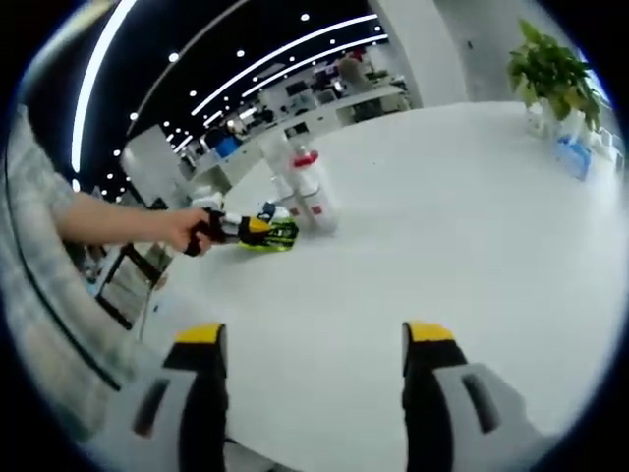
**If you measured from the camera, how much farther would point 204,110 be than point 268,199?**
Point 204,110 is 12.5 ft farther back.

**Q: distance between point 162,191 and point 176,133?**
My estimate is 6.2 ft.

**I need to know: is point 162,191 nearer the camera than point 186,133 is?**
Yes

**I'm wondering how far point 186,133 is from point 204,110.**
Approximately 2.8 ft.

**Camera distance of point 176,133?**
Roughly 13.4 ft.

**How far does the camera sit from point 288,206?**
Looks like 1.1 ft.

